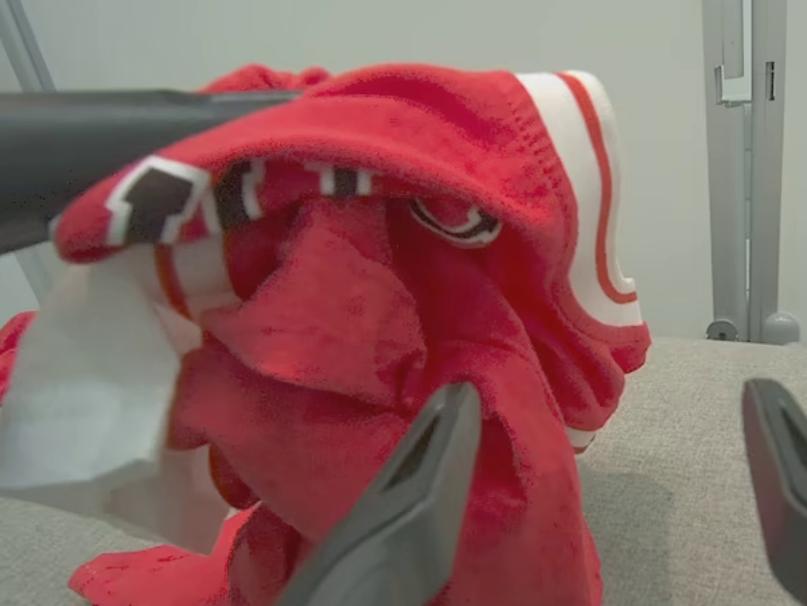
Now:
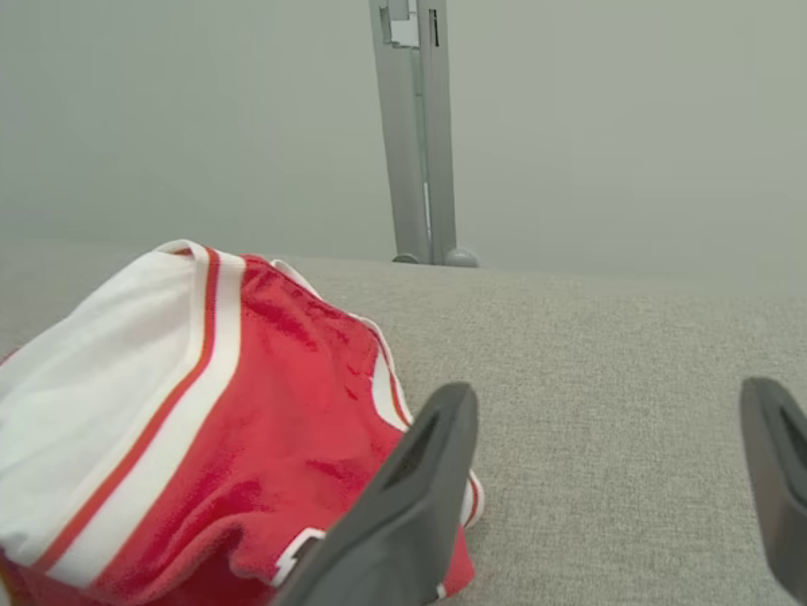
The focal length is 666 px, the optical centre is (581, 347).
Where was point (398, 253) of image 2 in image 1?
[714, 319]
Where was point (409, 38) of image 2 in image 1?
[742, 93]
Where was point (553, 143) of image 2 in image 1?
out of view
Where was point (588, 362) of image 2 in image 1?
out of view
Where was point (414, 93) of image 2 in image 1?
[744, 150]
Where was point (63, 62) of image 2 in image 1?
hidden
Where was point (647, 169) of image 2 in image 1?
out of view
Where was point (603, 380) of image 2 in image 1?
out of view
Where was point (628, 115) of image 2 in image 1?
out of view
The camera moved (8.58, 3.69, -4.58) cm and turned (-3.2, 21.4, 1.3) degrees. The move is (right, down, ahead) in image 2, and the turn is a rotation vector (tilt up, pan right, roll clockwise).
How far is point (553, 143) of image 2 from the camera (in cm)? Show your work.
Match in image 1: out of view, so can't triangulate
Depth: about 73.6 cm
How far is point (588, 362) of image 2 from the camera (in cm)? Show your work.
Match in image 1: out of view, so can't triangulate
Depth: about 35.8 cm
